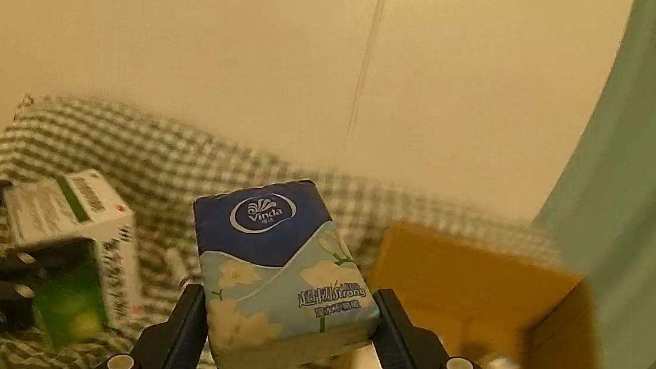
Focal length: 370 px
Question: Which side of the open cardboard box near (475, 282) would you tap to send it away from the middle of the picture, right or left?
A) left
B) right
Answer: A

Question: With the camera held level facing north, which way from centre lies the open cardboard box near (475, 282), west or east?
A) east
B) west
Answer: A

